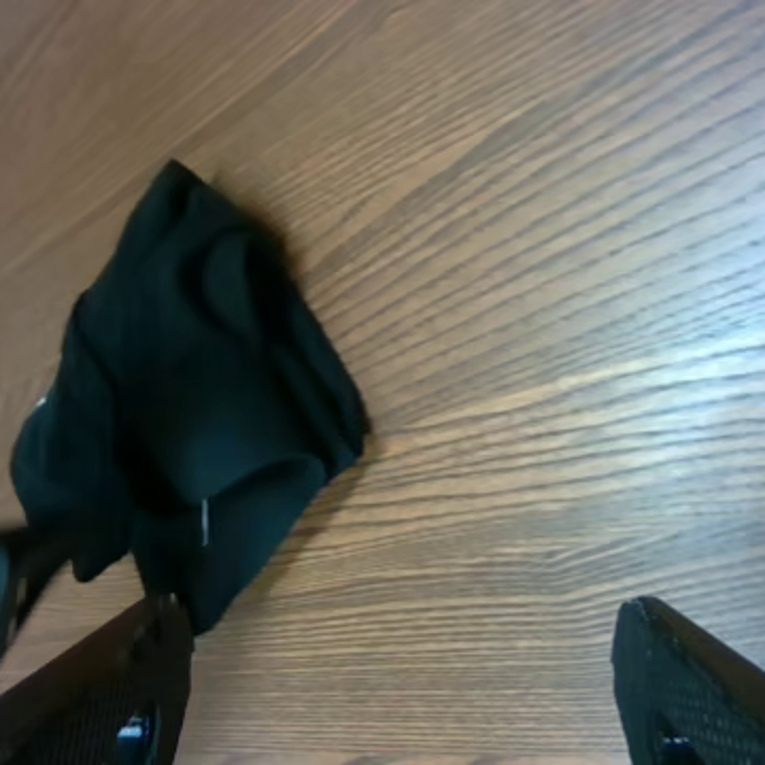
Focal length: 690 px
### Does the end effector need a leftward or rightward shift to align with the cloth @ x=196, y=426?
Left, that's it.

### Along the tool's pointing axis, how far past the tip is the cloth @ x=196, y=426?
0.264 metres.

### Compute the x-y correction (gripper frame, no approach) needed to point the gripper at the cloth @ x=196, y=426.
Move 0.114 metres left and 0.111 metres down.

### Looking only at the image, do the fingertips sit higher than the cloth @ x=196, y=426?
No.

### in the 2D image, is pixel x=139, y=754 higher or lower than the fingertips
In the 2D image, pixel x=139, y=754 appears lower than the fingertips.

